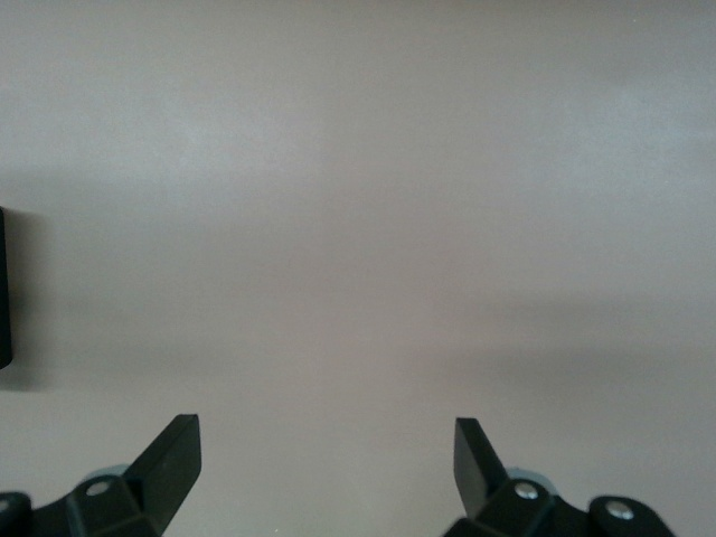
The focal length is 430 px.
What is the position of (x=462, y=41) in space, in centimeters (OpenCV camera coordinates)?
(12.0, -27.0, 50.9)

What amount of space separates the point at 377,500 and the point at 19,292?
1.861ft

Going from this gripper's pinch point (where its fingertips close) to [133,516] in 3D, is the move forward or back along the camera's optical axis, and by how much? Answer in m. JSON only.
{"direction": "back", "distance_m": 0.064}

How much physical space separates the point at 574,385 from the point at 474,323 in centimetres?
15.8

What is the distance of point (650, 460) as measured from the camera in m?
0.579

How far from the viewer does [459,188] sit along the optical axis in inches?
21.07

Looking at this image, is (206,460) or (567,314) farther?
(206,460)

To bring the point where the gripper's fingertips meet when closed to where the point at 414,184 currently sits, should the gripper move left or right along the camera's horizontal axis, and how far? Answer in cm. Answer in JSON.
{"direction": "right", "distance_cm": 7.7}

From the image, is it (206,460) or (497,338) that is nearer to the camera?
(497,338)

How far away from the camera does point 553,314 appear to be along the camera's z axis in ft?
1.820

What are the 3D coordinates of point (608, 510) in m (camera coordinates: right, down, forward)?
(0.055, 0.054, 0.095)

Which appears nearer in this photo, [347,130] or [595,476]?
[347,130]

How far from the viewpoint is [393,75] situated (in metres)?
0.518

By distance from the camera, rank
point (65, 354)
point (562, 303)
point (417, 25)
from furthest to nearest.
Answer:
point (65, 354)
point (562, 303)
point (417, 25)

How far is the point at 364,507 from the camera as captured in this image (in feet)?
1.992

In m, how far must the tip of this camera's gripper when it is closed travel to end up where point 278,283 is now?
0.413

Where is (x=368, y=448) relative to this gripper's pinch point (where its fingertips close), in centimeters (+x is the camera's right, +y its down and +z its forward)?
(2.1, 18.5, 43.0)

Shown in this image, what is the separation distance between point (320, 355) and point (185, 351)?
7.24 inches

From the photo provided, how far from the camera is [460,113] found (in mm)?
521

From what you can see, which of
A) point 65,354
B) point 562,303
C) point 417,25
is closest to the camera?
point 417,25

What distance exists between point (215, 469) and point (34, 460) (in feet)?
0.866

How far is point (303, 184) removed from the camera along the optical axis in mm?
542

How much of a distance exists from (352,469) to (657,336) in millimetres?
440

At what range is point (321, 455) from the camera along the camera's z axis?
1.962ft

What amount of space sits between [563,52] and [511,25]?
6.9 cm

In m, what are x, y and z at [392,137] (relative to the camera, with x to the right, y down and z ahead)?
(0.038, -0.163, 0.529)

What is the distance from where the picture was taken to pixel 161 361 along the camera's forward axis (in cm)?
58.6
